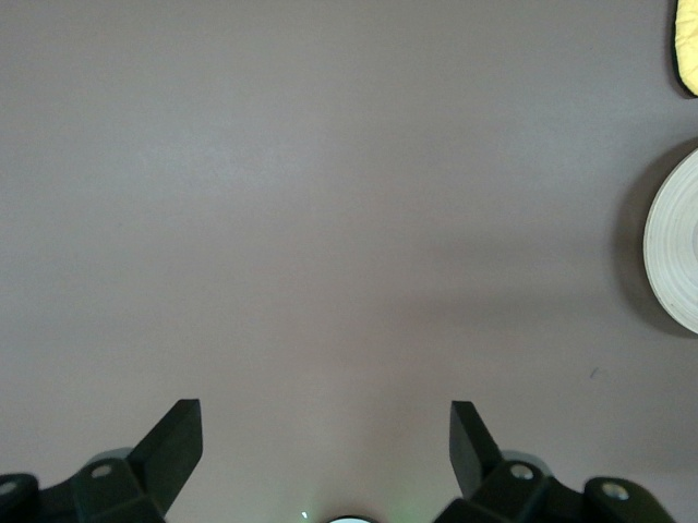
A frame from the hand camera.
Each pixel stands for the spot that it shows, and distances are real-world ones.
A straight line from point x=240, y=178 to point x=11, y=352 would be 461mm long.
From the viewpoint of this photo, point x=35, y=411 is 675mm away.
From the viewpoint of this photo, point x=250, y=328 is 646mm away.
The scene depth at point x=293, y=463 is 682mm.
